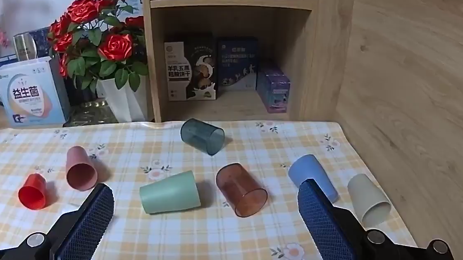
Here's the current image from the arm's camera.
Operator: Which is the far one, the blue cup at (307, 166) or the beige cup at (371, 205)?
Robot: the blue cup
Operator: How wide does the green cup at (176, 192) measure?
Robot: about 6.4 centimetres
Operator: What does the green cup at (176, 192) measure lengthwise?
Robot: about 10.6 centimetres
